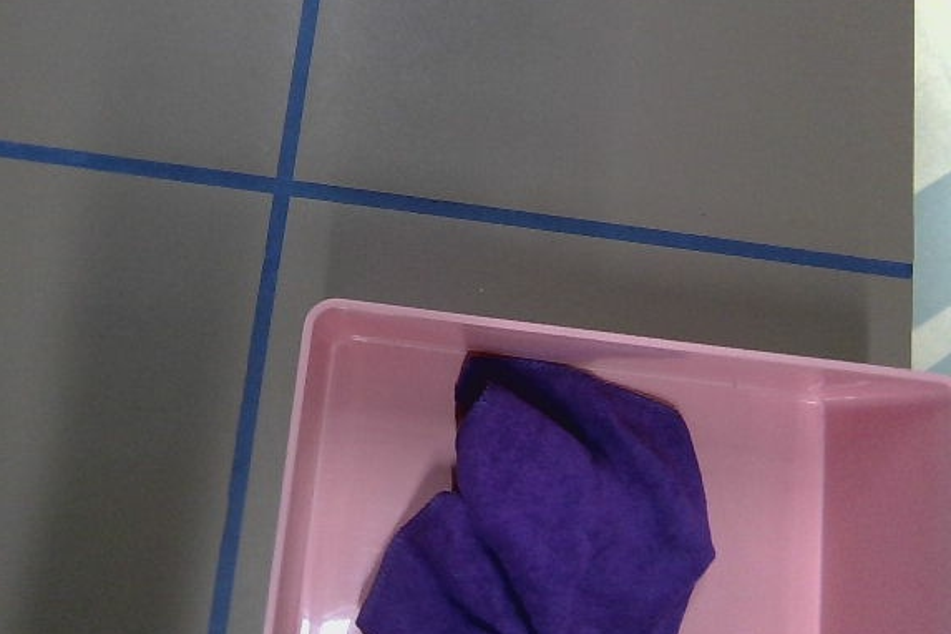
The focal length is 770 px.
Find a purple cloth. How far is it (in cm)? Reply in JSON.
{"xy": [565, 551], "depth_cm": 40.3}
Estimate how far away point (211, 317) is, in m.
0.448
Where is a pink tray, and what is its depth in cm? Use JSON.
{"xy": [824, 455], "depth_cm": 46.0}
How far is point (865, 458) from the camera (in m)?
0.428
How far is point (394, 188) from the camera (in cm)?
46.9
